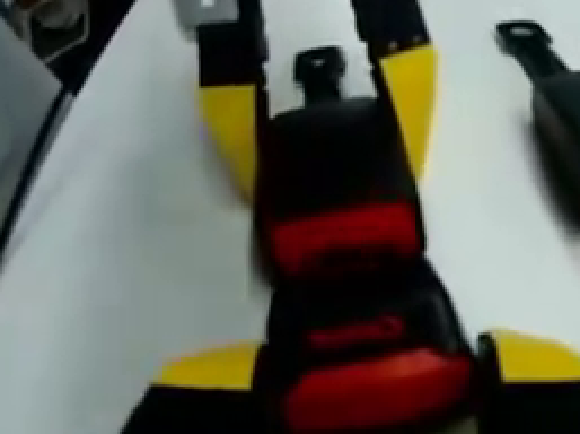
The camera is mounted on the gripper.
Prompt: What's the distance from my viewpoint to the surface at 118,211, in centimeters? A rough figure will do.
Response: 20 cm

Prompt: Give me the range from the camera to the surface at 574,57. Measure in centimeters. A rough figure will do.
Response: 21 cm

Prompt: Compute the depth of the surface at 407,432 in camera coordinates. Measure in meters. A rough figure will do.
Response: 0.11 m

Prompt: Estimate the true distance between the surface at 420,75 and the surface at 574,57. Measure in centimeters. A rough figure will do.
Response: 12 cm

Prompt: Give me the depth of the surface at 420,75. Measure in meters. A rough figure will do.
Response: 0.16 m

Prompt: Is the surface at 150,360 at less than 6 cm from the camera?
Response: no

